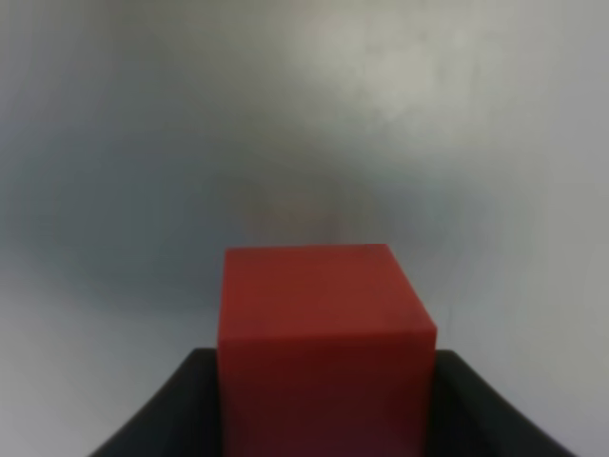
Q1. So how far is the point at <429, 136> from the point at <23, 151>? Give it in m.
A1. Straight line: 0.122 metres.

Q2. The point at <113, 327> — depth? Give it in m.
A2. Around 0.198 metres.

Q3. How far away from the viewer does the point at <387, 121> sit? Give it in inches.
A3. Approximately 6.9 inches.

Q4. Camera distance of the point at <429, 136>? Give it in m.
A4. It's 0.179 metres away.

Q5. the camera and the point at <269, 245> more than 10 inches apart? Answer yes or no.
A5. no

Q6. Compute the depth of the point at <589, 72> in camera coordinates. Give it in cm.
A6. Approximately 17.3 centimetres.

